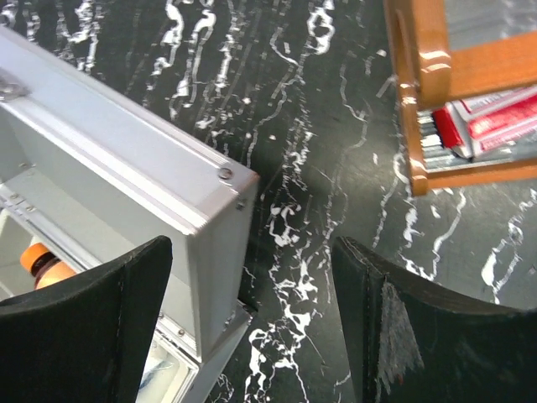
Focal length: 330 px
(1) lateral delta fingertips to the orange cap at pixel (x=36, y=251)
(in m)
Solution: 0.202 m to the left.
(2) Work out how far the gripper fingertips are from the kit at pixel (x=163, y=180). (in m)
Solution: 0.047 m.
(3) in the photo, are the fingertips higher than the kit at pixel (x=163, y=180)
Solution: No.
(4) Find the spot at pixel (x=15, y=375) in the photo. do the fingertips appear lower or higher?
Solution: Higher.
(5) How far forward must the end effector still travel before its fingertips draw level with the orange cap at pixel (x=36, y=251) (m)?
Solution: 0.077 m.
